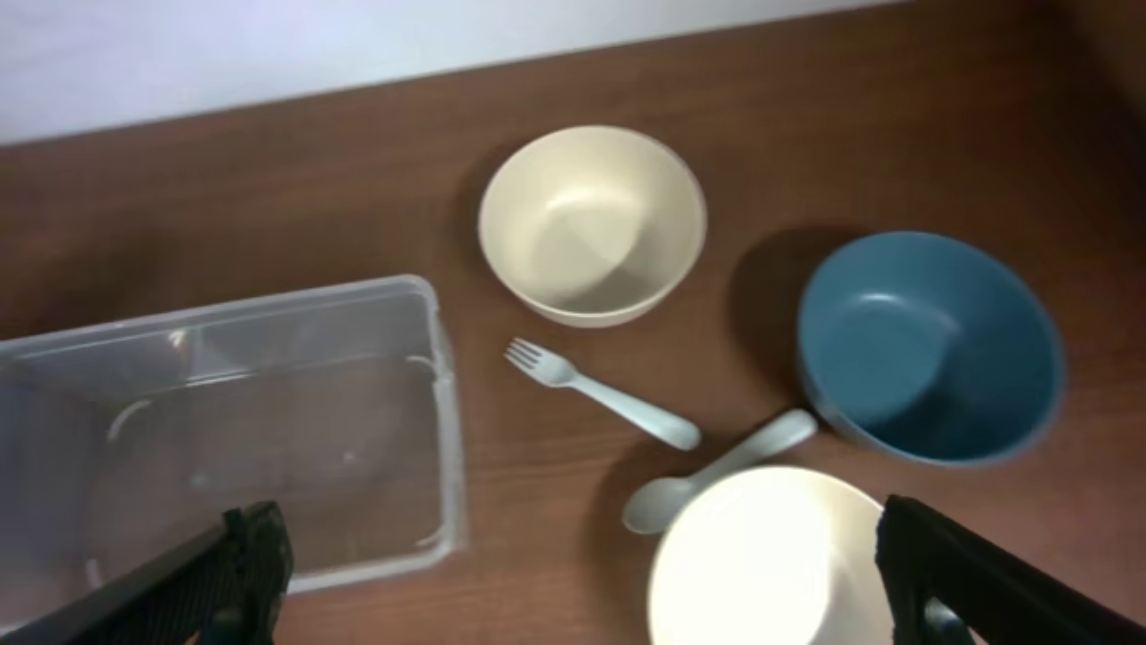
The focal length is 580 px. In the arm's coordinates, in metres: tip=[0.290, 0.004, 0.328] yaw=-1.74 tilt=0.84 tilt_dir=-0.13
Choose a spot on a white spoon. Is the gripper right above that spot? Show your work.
White spoon: pixel (654, 504)
Where the gripper would land: (592, 563)
Gap right in the image ≈ 0.045 m
Gap up in the image ≈ 0.038 m
Image right, in the arm's axes = (cos(yaw), sin(yaw)) = (cos(-1.74), sin(-1.74)) = (-0.168, -0.986)
Image up, in the arm's axes = (-sin(yaw), cos(yaw)) = (0.986, -0.168)
Move = gap right × image right + gap up × image up = 0.045 × (-0.168, -0.986) + 0.038 × (0.986, -0.168) = (0.030, -0.051) m
Target = tip + move = (0.290, 0.004) + (0.030, -0.051) = (0.320, -0.047) m
Length of the move = √(0.030² + (-0.051)²) = 0.059 m
Lined up (within 0.02 m)? 0.059 ≥ 0.02, so no
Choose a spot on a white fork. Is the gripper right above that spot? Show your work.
White fork: pixel (550, 369)
Where the gripper would land: (592, 563)
Gap right in the image ≈ -0.030 m
Gap up in the image ≈ 0.140 m
Image right, in the arm's axes = (cos(yaw), sin(yaw)) = (cos(-1.74), sin(-1.74)) = (-0.168, -0.986)
Image up, in the arm's axes = (-sin(yaw), cos(yaw)) = (0.986, -0.168)
Move = gap right × image right + gap up × image up = -0.030 × (-0.168, -0.986) + 0.140 × (0.986, -0.168) = (0.143, 0.006) m
Target = tip + move = (0.290, 0.004) + (0.143, 0.006) = (0.433, 0.010) m
Length of the move = √(0.143² + 0.006²) = 0.143 m
Lined up (within 0.02 m)? 0.143 ≥ 0.02, so no
